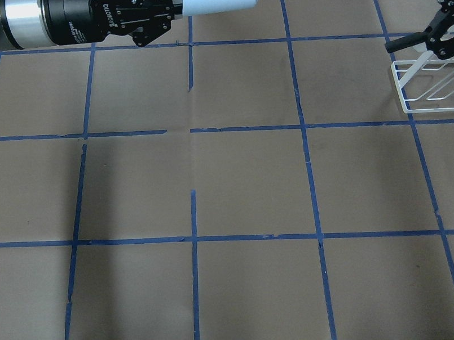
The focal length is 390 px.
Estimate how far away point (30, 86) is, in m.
0.957
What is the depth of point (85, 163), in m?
0.864
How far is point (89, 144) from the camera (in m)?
0.884
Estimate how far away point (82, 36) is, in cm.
46.9
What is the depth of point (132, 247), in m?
0.785
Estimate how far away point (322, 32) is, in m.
0.976
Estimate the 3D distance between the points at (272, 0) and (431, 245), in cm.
67.3
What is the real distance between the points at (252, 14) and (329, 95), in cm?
28.6
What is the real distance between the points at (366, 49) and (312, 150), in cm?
30.4
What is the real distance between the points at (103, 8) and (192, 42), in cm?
54.2
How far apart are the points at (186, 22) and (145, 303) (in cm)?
67.1
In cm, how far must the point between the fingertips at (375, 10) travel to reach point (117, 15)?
29.3
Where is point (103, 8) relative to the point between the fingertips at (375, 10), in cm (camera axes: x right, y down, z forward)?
-30.9, -0.9, 2.2
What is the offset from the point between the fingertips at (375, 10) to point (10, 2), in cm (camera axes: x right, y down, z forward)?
-41.2, -1.1, 0.8
